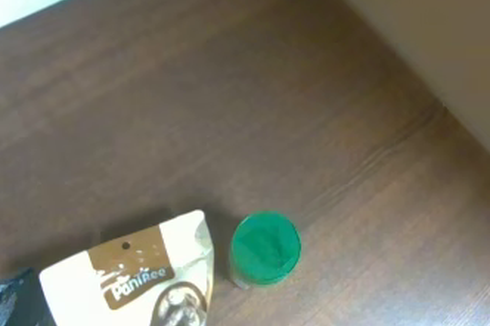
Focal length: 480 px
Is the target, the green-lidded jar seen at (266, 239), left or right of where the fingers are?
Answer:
Should be left.
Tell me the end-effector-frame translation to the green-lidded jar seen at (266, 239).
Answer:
Move 31 mm left, 221 mm down and 292 mm forward.
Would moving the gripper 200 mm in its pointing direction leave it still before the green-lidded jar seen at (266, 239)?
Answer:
yes
